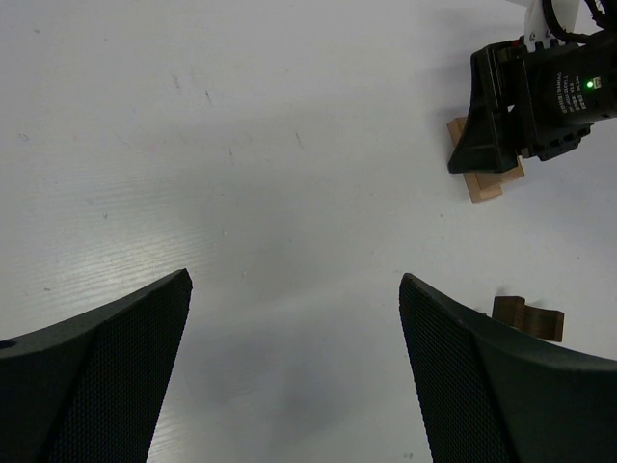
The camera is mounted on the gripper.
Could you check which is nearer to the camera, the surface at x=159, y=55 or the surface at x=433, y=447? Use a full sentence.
Of the two, the surface at x=159, y=55 and the surface at x=433, y=447, the one nearest the camera is the surface at x=433, y=447.
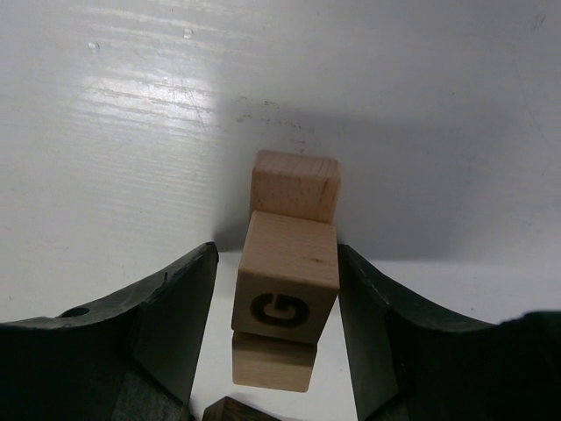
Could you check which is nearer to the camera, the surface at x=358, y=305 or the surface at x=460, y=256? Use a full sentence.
Of the two, the surface at x=358, y=305 and the surface at x=460, y=256, the one nearest the camera is the surface at x=358, y=305.
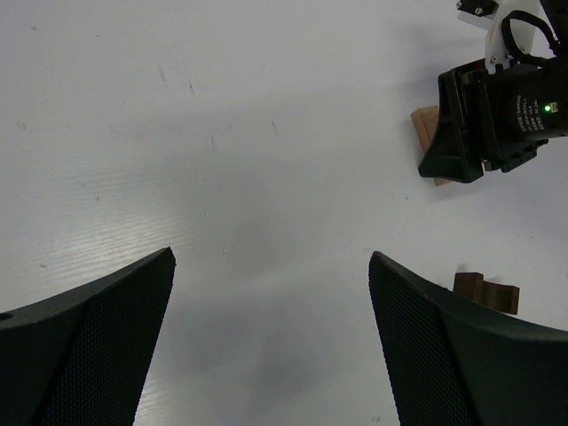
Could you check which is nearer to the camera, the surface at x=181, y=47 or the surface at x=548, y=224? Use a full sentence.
Of the two, the surface at x=181, y=47 and the surface at x=548, y=224, the one nearest the camera is the surface at x=181, y=47.
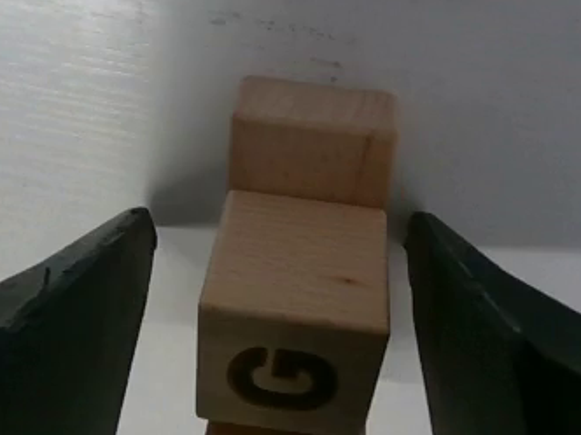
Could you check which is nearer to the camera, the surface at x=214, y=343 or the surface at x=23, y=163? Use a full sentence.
Of the two, the surface at x=214, y=343 and the surface at x=23, y=163, the one nearest the camera is the surface at x=214, y=343.
